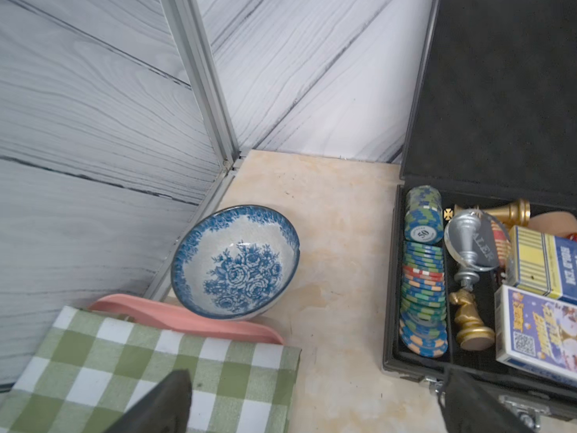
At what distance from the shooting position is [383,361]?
211 mm

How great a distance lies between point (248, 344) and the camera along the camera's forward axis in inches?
9.19

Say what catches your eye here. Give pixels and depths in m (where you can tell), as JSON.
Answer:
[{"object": "yellow-and-blue card box", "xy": [571, 270], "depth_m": 0.212}, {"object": "chip", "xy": [424, 234], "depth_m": 0.268}, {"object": "green checked cloth", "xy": [151, 378]}, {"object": "clear disc", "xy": [477, 244]}, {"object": "blue floral bowl", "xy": [235, 264], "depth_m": 0.294}]

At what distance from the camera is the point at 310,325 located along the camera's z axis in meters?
0.251

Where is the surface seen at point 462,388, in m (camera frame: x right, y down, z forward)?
(0.052, 0.048, 0.075)

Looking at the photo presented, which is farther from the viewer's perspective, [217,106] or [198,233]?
[217,106]

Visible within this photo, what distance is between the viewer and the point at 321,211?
0.347m

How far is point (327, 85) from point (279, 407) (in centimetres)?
35.2

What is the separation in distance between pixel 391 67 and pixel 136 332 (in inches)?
15.48

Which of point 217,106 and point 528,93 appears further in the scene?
point 217,106

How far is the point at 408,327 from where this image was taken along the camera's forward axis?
214 millimetres

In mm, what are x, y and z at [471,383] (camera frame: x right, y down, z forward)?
(56, 48, 77)

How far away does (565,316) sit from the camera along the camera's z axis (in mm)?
191

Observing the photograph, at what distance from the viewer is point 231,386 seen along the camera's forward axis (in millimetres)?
218

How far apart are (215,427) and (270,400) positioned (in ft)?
0.147

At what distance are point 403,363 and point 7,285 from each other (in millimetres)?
316

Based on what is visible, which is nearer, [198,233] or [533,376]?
[533,376]

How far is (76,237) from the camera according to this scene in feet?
0.878
